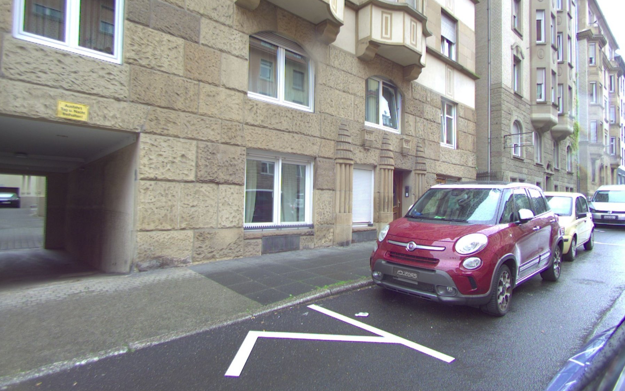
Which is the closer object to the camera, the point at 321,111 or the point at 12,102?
the point at 12,102

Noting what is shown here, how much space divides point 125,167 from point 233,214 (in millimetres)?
2206

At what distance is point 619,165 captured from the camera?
37932 millimetres

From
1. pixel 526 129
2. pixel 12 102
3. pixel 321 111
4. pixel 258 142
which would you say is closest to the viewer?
pixel 12 102

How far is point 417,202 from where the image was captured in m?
5.71

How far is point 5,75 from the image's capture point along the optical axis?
4566 mm

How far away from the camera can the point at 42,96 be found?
4.84 metres

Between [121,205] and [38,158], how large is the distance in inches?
183

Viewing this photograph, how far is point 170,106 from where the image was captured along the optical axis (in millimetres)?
6061

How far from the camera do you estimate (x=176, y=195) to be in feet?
20.2

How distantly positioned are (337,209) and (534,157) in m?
16.2

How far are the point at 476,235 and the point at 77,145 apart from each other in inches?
318

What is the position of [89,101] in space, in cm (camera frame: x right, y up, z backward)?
(-346, 141, -523)

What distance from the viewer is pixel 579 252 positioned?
7.94 meters

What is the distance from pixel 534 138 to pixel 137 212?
834 inches

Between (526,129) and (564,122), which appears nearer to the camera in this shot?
(526,129)

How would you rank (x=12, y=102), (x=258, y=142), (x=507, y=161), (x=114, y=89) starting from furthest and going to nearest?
(x=507, y=161) > (x=258, y=142) > (x=114, y=89) > (x=12, y=102)

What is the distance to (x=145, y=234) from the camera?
19.0 feet

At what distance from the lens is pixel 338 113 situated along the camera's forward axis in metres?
9.02

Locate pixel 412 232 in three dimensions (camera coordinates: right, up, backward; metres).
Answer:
(1.31, -0.46, -4.60)

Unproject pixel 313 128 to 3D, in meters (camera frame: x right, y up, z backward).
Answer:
(0.02, 1.58, -8.43)

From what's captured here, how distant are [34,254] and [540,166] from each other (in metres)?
24.3

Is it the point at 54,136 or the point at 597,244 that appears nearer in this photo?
the point at 54,136
